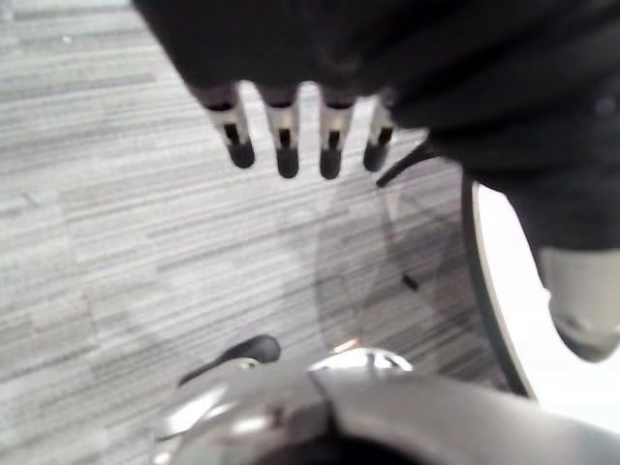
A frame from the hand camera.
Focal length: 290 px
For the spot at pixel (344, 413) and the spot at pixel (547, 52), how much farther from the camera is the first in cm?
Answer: around 8.5 cm
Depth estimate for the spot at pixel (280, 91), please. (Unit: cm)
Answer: around 8.6 cm
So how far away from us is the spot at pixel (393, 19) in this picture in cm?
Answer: around 5.5 cm
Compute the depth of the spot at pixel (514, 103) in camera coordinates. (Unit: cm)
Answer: around 6.3 cm
